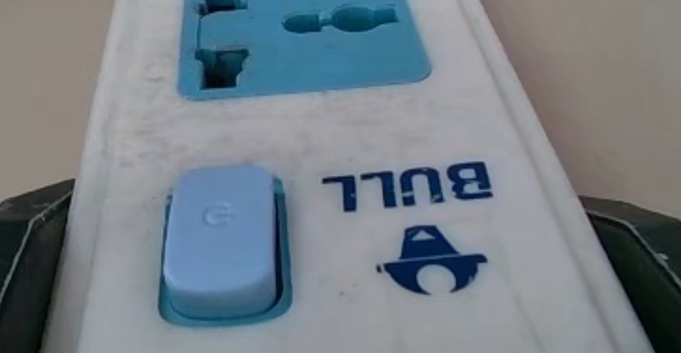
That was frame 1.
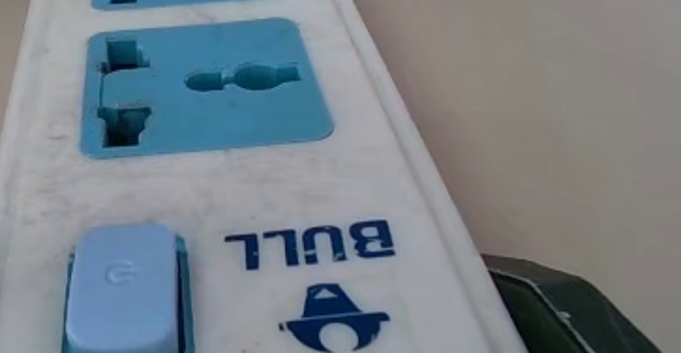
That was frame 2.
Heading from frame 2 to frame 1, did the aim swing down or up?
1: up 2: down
2

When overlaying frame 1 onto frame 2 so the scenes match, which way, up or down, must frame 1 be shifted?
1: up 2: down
2

